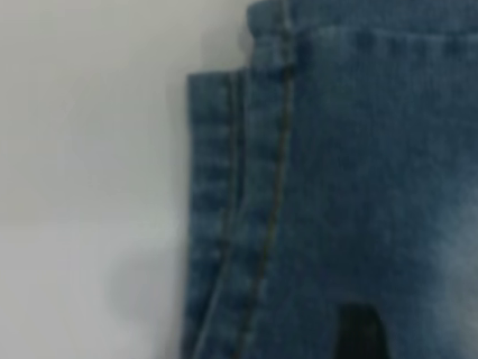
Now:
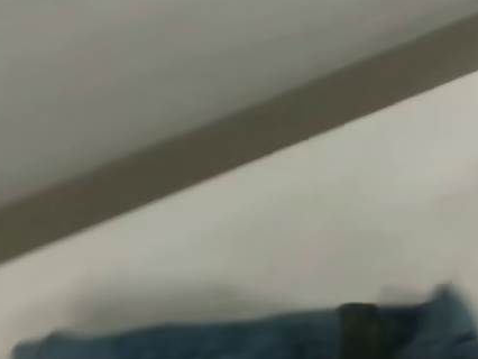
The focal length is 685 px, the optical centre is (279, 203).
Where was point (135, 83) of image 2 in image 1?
out of view
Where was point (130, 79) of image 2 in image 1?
out of view
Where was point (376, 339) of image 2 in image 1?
on the gripper
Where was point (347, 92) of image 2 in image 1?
out of view
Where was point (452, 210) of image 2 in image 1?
out of view
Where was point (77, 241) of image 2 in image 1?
out of view
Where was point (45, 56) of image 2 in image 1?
out of view
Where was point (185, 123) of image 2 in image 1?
out of view
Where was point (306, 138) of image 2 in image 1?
out of view
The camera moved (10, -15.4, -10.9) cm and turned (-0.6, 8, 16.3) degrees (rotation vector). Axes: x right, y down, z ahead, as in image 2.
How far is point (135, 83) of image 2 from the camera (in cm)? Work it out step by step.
In image 1: out of view, so can't triangulate
Depth ≈ 42.2 cm
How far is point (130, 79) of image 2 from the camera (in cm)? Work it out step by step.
In image 1: out of view, so can't triangulate
Depth ≈ 42.3 cm
